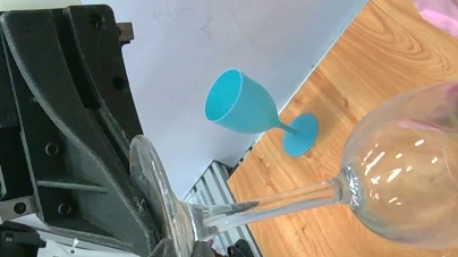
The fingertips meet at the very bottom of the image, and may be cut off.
Operator: In this wrist-cam shot, is the bowl at (457,163) right of the fingers? Write 1 for yes and 0 for no.
Robot: 1
Operator: How far forward, along the gripper's axis, is the bowl at (457,163) from the tips of the jaws? (in mm)
Robot: 27
